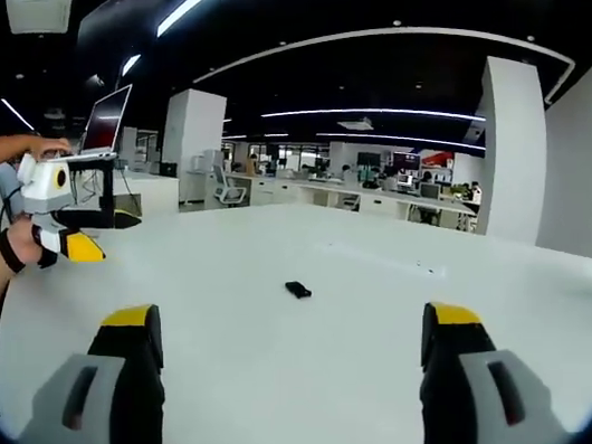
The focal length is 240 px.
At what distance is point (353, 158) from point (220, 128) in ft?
9.801

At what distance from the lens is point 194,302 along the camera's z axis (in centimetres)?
25.4

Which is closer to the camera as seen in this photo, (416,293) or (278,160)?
(416,293)

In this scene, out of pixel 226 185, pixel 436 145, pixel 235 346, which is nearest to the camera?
pixel 235 346

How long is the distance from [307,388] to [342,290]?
18.0 cm

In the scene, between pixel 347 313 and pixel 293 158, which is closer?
pixel 347 313

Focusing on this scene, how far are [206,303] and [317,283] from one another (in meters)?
0.161

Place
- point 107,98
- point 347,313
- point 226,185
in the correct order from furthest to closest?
point 226,185
point 107,98
point 347,313

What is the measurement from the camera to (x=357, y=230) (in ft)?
2.274

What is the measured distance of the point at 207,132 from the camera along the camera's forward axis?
4.473m

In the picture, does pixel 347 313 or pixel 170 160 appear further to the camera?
pixel 170 160

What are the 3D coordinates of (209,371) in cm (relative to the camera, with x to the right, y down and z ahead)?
(-7.2, 12.9, 16.1)

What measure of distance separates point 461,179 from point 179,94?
21.525 feet

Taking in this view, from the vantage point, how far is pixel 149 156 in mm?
4733

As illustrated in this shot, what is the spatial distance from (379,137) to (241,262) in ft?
16.863

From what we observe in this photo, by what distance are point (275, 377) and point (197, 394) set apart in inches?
2.64

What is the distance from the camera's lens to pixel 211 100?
4.351 m

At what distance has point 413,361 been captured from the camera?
0.178 meters

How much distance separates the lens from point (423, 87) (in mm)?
3013

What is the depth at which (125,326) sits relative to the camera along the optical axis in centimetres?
7.2

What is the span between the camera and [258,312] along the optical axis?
25.7 centimetres

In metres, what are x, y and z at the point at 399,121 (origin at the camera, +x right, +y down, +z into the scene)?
(2.285, -2.170, 4.450)

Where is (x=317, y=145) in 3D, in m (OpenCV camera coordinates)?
(0.471, -1.621, 4.823)
